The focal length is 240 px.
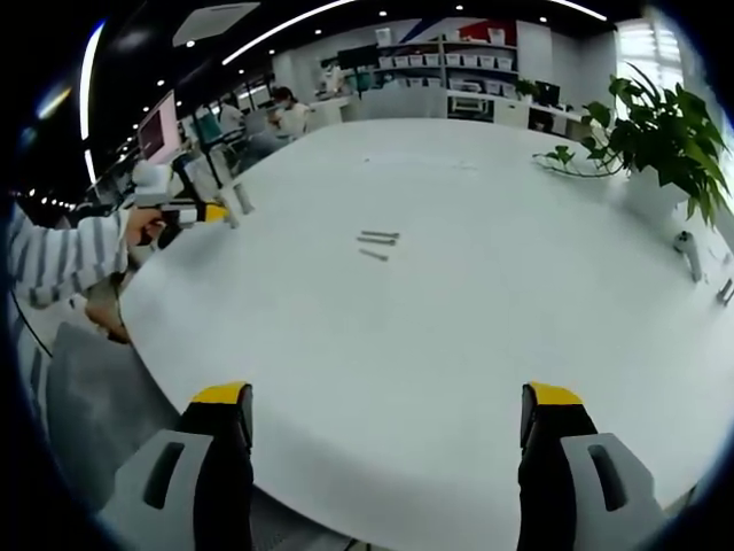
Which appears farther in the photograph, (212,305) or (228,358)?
(212,305)

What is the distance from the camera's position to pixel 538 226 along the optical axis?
0.946ft

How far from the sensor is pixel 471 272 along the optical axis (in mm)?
249

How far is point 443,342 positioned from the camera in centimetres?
20.0

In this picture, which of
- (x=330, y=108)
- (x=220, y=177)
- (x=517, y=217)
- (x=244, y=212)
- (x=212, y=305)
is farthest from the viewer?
(x=330, y=108)

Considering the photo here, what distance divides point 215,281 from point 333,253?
0.189 m

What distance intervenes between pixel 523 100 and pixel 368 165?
116.39 inches

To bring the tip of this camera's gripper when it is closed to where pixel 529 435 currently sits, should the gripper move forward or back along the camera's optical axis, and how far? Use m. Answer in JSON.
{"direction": "back", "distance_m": 0.074}

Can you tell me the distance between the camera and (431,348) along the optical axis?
0.197 metres

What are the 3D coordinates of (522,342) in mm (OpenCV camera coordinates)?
(127, 55, 185)

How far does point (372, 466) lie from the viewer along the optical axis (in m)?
0.137

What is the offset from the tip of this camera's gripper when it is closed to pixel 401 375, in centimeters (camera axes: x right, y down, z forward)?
(1.5, 1.5, 5.9)

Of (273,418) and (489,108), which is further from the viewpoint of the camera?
(489,108)

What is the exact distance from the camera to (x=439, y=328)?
20.9cm

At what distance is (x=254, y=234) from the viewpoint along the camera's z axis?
37.1 centimetres

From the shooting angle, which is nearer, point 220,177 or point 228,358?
point 228,358

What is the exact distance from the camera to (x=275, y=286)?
0.906ft

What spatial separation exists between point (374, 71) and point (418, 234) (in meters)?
5.200

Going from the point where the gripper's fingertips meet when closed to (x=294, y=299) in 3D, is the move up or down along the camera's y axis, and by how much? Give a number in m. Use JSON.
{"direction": "up", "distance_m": 0.041}

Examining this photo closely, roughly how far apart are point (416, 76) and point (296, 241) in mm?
5068

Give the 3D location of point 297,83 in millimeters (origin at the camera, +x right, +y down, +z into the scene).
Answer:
(-1774, -4313, 3804)

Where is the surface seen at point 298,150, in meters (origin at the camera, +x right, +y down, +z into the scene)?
(-0.275, -0.446, 0.723)

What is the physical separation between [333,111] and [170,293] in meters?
3.495

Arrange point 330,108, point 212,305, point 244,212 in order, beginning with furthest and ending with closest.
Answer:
point 330,108 > point 244,212 > point 212,305

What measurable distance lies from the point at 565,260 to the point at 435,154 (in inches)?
15.59

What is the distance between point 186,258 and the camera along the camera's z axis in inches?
14.56

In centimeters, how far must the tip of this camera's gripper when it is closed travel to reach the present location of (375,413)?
5.7
